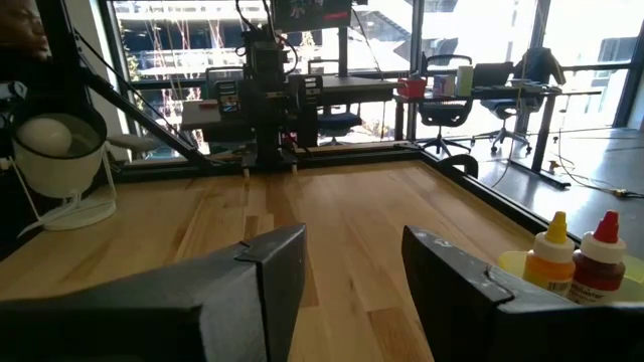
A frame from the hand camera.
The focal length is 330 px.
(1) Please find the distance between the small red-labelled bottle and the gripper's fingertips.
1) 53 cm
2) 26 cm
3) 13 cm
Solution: 2) 26 cm
